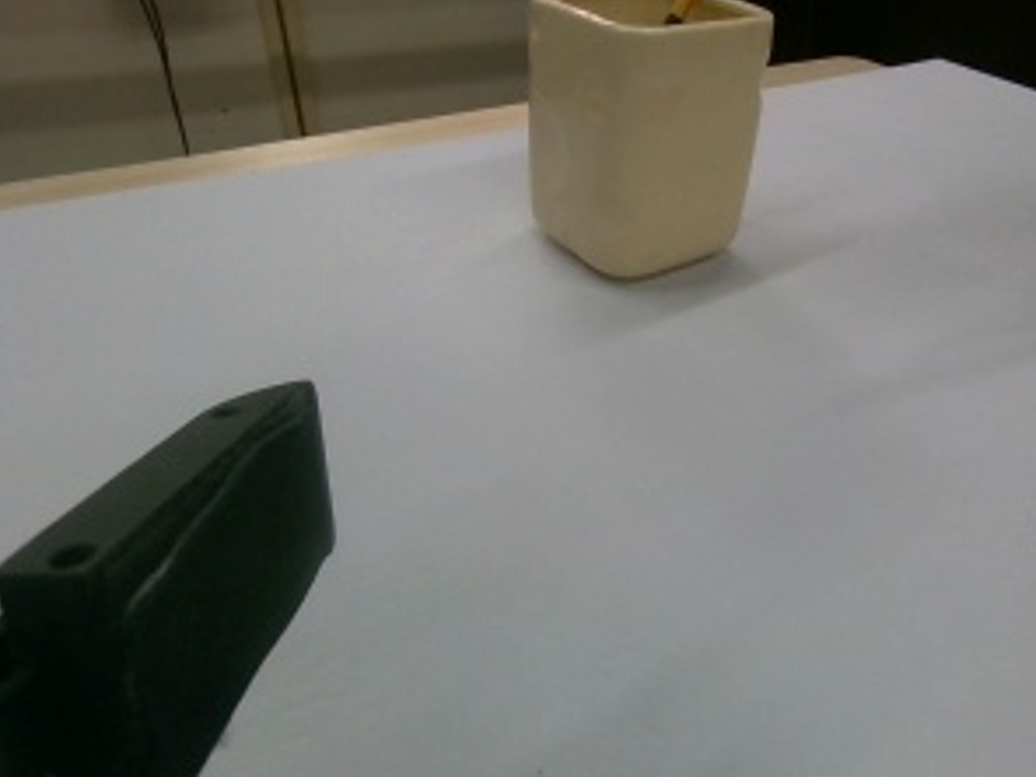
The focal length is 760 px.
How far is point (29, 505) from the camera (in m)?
0.224
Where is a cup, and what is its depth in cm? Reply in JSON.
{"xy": [645, 85], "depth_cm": 28.4}
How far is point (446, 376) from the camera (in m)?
0.283
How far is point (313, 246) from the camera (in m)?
0.356
